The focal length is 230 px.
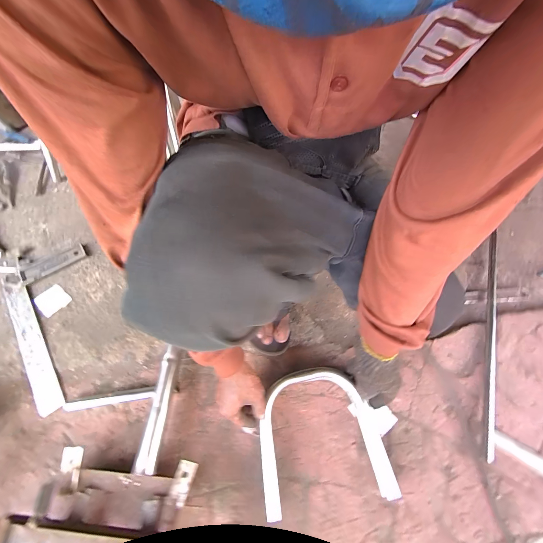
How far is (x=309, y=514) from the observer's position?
392mm

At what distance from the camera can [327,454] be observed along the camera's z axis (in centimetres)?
43.3

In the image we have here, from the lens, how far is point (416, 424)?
1.467 feet

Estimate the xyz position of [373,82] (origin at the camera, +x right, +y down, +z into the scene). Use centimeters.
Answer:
(7.9, -14.7, 18.1)

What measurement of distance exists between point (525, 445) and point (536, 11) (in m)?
0.635

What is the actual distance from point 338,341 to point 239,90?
492mm

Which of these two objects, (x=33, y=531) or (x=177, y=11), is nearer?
(x=177, y=11)

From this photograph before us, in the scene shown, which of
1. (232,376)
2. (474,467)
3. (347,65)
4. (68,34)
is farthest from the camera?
(474,467)

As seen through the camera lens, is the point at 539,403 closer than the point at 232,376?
No

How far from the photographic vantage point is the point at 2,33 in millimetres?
124

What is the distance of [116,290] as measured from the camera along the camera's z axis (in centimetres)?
57.5

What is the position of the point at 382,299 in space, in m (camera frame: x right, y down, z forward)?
(0.143, 0.036, 0.300)

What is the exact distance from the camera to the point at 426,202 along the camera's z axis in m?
0.218

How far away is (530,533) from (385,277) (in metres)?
0.512

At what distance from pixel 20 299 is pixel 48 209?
0.930ft

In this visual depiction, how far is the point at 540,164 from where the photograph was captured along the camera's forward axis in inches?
7.23

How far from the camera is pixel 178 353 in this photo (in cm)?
47.8

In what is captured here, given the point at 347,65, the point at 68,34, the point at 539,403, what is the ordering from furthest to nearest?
the point at 539,403
the point at 347,65
the point at 68,34

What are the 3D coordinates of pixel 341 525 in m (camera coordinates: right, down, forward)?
(0.115, 0.421, 0.387)

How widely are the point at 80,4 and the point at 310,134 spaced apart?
0.179 meters

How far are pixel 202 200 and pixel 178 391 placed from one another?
17.62 inches

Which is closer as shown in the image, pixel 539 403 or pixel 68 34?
pixel 68 34

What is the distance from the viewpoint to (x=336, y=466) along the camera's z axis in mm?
424
